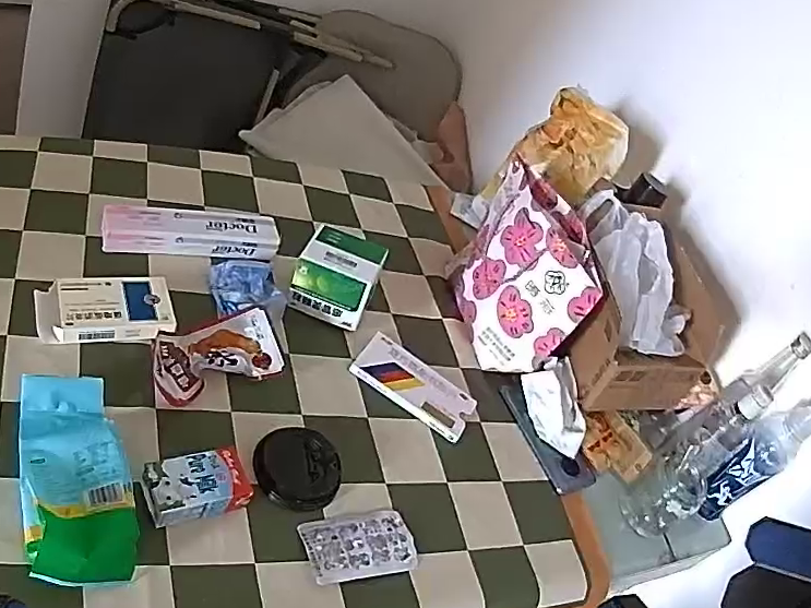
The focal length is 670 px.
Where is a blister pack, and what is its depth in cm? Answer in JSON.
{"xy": [357, 549], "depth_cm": 61.4}
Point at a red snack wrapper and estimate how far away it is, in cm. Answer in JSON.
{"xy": [218, 356], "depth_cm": 68.1}
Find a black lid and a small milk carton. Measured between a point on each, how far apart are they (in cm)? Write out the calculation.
Black lid: pixel (297, 467), depth ~ 63.4 cm
Small milk carton: pixel (197, 489), depth ~ 55.9 cm
Difference in the image plane ~ 8.5 cm
Depth difference = 63.4 - 55.9 = 7.5 cm
Straight-line distance = sqrt(difference in the image plane**2 + depth difference**2) = sqrt(8.5**2 + 7.5**2) = 11.3 cm
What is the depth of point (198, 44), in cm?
129.0
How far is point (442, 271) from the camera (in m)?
0.93
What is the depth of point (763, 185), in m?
0.75
